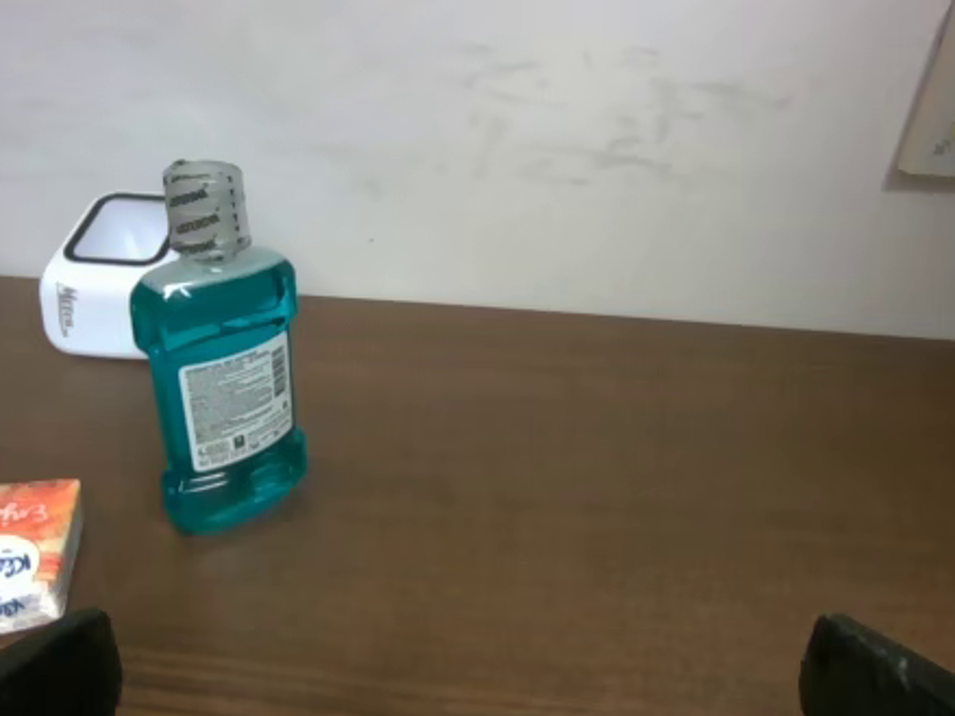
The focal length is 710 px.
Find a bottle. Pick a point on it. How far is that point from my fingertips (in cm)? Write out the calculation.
Where the fingertips would meet: pixel (455, 648), depth ≈ 9.5 cm
Bottle: pixel (214, 303), depth ≈ 30.5 cm
Forward = object depth - fingertip depth = 30.5 - 9.5 = 21.0 cm
Right of the fingertips ≈ -10.5 cm
Down from the fingertips ≈ -7.2 cm
Distance = √(forward² + right² + down²) = √(21.0² + (-10.5)² + (-7.2)²) = 24.6 cm
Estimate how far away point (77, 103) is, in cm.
56.6
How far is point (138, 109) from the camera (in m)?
0.568
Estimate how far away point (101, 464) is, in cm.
40.0
